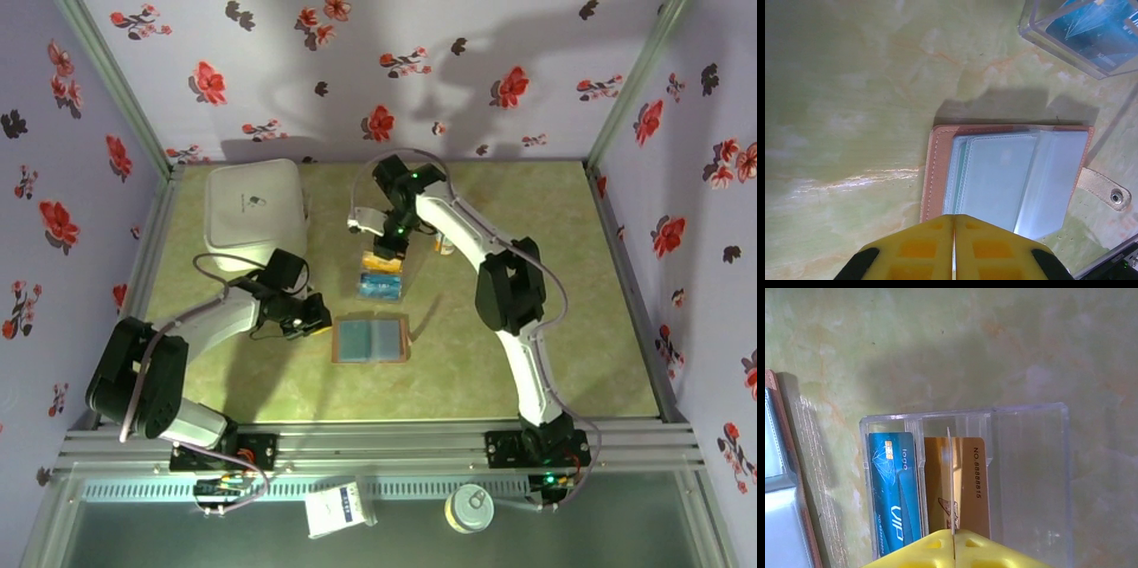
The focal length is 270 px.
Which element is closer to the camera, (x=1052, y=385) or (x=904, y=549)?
(x=904, y=549)

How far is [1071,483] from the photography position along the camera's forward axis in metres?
0.179

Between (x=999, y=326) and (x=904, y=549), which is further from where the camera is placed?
(x=999, y=326)

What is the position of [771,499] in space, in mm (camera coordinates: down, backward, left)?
(49, -181, 125)

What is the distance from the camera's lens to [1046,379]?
178 mm

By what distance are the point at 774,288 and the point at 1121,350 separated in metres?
0.237

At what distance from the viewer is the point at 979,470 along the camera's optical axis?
0.418 feet

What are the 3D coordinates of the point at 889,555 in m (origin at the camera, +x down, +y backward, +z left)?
(0.035, -0.071, 0.017)

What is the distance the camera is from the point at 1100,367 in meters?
0.175

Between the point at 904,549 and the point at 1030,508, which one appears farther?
the point at 1030,508

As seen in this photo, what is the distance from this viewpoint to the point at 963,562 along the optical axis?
67mm

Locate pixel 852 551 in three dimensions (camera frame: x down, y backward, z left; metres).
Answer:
(0.091, -0.191, 0.073)

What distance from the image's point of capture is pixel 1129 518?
0.178 metres

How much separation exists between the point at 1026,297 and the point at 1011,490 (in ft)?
0.419

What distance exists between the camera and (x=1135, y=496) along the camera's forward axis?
17.7 centimetres

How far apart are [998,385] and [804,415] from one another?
13.8cm

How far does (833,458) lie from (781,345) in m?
0.088

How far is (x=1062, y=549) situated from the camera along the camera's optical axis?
0.595 feet

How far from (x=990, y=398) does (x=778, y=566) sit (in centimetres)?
19.1

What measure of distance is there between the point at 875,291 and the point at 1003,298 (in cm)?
8.6

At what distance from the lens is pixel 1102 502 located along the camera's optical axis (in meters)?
0.179
